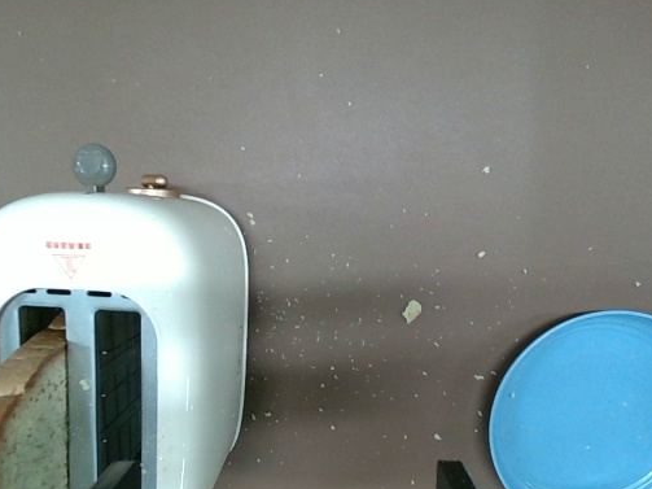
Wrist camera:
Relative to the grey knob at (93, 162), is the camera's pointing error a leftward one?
No
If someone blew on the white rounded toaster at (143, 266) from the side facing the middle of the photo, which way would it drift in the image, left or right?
Left
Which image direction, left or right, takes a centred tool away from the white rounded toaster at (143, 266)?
Right
